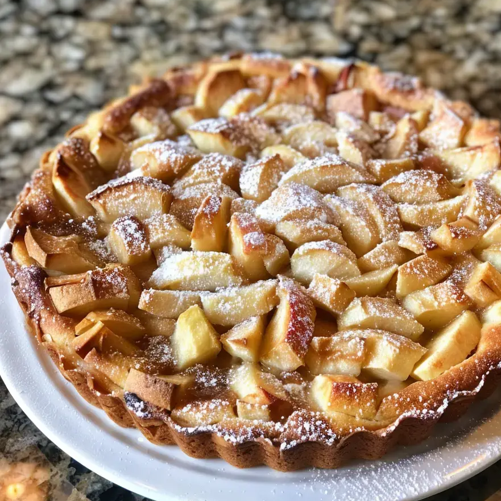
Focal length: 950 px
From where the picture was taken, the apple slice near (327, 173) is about 18.2 inches away.
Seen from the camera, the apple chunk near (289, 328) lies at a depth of 15.7 inches.
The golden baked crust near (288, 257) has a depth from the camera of 17.1 inches.
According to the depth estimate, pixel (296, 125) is 19.8 inches from the camera.
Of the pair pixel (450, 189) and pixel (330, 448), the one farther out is pixel (450, 189).
